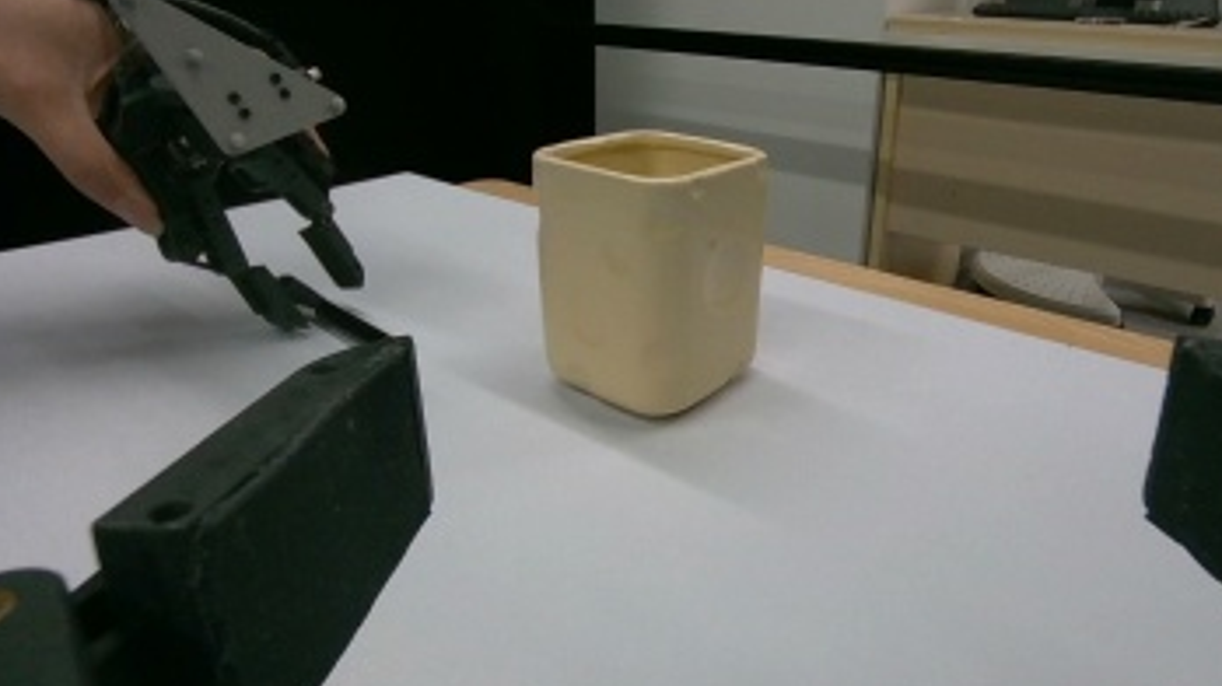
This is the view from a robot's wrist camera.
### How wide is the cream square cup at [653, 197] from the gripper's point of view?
97 millimetres

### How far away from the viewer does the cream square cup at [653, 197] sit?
287 millimetres

